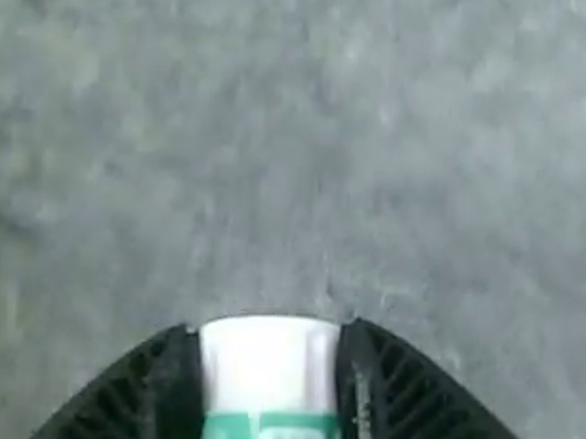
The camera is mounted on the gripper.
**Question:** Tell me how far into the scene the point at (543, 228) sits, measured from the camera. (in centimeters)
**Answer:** 16.5 centimeters

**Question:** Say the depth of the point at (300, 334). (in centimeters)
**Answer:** 12.9 centimeters

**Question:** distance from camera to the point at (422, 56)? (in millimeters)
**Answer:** 166 millimeters

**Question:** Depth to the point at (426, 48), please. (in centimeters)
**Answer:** 16.6 centimeters

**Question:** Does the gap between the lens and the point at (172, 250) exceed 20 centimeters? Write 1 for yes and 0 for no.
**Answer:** 0

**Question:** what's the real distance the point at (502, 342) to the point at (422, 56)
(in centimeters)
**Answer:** 5.7 centimeters

